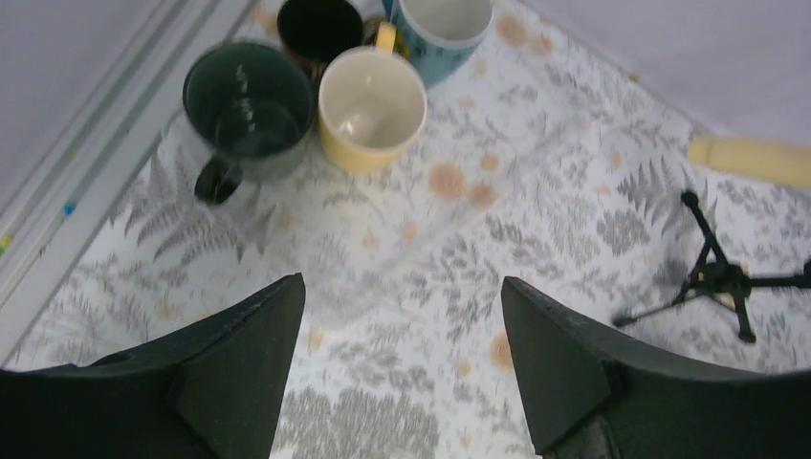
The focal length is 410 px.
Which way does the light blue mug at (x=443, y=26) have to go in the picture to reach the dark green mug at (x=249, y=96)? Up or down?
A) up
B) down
B) down
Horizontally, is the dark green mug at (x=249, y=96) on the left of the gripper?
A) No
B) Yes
B) Yes
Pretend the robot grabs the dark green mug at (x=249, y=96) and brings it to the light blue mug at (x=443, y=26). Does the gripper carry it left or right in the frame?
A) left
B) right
B) right
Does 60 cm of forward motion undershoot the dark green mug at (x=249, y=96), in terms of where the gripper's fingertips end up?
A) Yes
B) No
B) No
